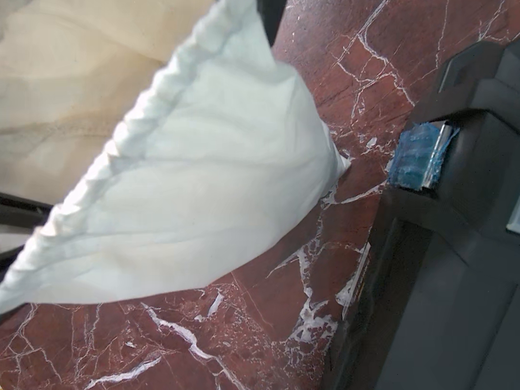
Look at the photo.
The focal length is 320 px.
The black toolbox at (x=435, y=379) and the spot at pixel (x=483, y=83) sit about 17 cm from each other.
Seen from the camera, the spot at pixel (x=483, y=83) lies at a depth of 19 cm.
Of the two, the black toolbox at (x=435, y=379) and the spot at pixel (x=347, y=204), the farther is the spot at pixel (x=347, y=204).
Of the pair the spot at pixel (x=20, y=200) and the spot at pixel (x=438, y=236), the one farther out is the spot at pixel (x=438, y=236).
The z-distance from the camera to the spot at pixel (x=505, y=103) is 18 cm.
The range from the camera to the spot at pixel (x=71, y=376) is 44 cm.
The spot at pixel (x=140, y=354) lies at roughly 42 cm from the camera.
